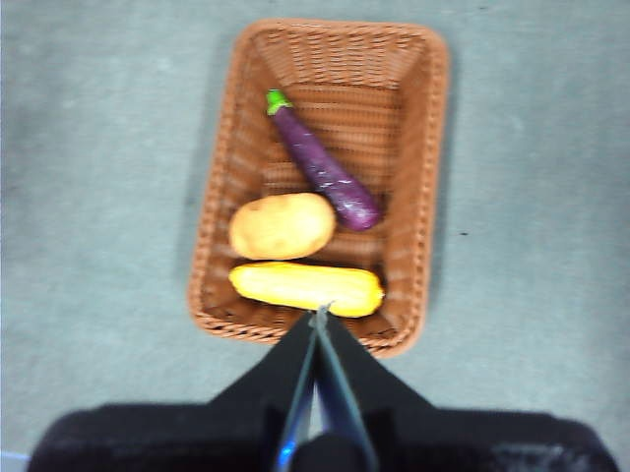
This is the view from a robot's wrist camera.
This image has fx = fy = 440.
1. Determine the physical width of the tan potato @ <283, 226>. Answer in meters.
~0.056 m
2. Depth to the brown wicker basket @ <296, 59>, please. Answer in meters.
~0.436 m
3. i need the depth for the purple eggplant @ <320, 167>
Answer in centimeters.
~39.4 cm
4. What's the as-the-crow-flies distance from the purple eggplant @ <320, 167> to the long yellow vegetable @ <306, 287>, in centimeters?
~10.7 cm
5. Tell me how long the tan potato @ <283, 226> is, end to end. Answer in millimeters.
~93 mm
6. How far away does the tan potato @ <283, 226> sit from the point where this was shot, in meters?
~0.367 m
